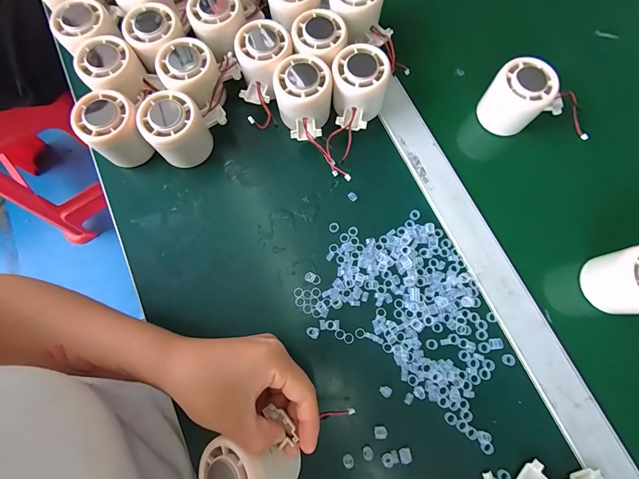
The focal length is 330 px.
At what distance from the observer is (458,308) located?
0.309 m

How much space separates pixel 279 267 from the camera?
32.1cm

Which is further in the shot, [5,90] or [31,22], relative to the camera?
[5,90]

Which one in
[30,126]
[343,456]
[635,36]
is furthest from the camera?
[30,126]

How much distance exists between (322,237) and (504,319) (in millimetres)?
188

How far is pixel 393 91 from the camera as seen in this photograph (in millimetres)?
360

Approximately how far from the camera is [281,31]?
32.6 cm

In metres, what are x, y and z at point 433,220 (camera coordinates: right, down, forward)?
(0.114, -0.019, 0.330)

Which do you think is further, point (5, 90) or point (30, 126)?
point (30, 126)

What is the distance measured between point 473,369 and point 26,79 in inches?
32.42

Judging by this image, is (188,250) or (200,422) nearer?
(200,422)

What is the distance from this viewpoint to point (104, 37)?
318 millimetres

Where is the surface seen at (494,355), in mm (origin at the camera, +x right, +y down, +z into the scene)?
(159, 105, 300)

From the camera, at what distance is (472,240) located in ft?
1.076

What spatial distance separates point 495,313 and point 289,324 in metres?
0.193

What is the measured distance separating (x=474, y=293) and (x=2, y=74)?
2.656 feet

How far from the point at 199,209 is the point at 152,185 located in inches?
2.19

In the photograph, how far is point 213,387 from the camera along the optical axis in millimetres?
218

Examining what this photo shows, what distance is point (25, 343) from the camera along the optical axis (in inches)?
9.20

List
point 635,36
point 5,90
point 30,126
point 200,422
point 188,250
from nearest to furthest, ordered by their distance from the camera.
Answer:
point 200,422, point 188,250, point 635,36, point 5,90, point 30,126

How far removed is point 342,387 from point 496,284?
17.4cm

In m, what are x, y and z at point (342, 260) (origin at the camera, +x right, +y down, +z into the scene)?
(0.022, 0.020, 0.321)

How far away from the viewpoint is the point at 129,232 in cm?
33.0
